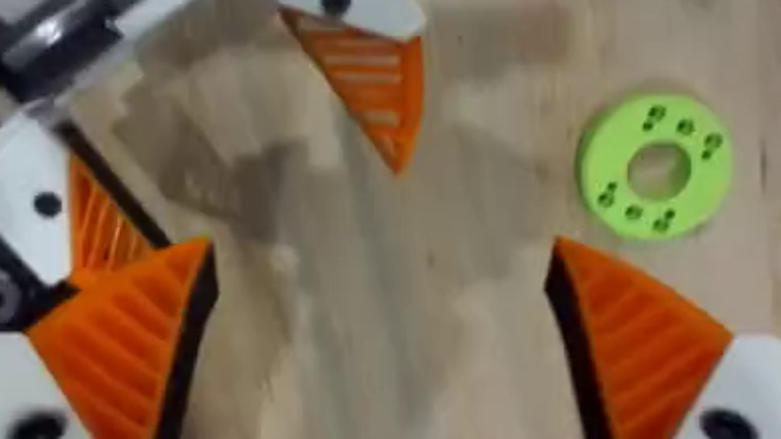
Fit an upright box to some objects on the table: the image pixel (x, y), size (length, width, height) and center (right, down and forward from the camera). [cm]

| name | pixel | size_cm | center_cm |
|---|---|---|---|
| lime green plastic ring | [606, 150] | [8.9, 8.3, 2.1] | [15.4, -3.2, 44.1] |

